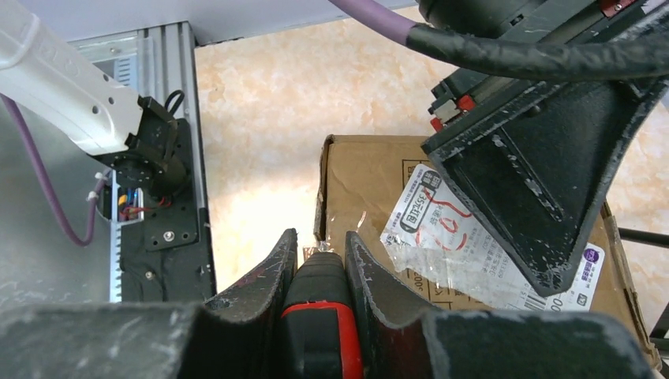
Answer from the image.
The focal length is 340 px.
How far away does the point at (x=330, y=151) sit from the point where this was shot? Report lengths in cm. Looks like 22.5 cm.
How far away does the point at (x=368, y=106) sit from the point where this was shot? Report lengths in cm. Looks like 53.1 cm.
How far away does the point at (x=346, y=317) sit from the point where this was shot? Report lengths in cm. Looks like 8.4 cm.
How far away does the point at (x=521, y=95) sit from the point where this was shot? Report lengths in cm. Looks like 10.8 cm.
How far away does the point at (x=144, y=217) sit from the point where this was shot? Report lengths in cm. Looks like 46.0 cm.
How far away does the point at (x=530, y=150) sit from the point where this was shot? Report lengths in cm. Looks like 12.2 cm.
